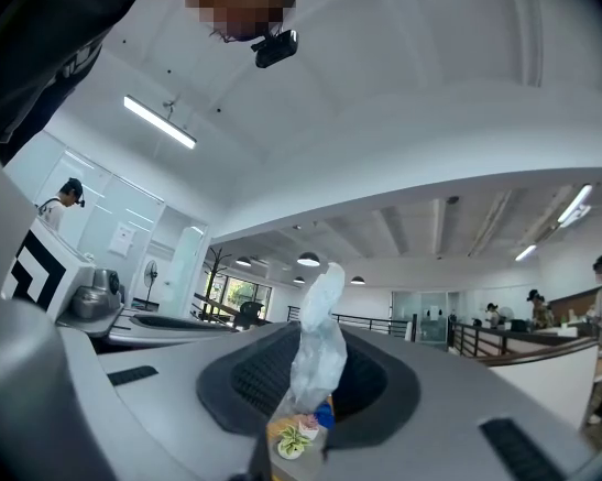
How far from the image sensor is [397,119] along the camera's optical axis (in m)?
1.401

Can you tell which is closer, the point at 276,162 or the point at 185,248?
the point at 276,162

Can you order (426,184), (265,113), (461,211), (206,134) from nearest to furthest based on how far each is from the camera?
1. (426,184)
2. (265,113)
3. (206,134)
4. (461,211)

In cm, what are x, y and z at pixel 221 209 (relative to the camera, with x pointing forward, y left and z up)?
(341.9, 172.3, 67.1)

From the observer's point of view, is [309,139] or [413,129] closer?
[413,129]

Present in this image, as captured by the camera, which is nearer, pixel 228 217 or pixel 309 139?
pixel 309 139

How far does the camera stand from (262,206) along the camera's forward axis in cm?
239.9

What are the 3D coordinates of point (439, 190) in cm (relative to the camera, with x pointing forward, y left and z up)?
(99.7, -104.1, 38.1)

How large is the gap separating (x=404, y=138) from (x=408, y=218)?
3088 millimetres

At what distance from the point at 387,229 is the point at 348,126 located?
332.4 cm

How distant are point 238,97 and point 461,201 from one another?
461.0cm

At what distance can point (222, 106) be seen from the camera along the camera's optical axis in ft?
6.991

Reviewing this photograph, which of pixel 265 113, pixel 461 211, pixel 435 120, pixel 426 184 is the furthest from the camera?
pixel 461 211

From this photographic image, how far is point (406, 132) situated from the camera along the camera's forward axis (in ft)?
4.209

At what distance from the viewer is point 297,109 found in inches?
83.56

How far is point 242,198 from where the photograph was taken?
3072 millimetres

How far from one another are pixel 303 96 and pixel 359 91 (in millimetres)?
774

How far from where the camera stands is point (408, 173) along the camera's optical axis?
44.42 inches

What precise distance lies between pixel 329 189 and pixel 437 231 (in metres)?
3.967

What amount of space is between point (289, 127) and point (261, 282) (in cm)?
588.7

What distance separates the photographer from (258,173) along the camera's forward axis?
3.007m

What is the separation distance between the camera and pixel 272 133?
2585 mm

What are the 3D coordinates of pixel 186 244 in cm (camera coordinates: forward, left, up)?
(317.8, 243.9, -8.6)
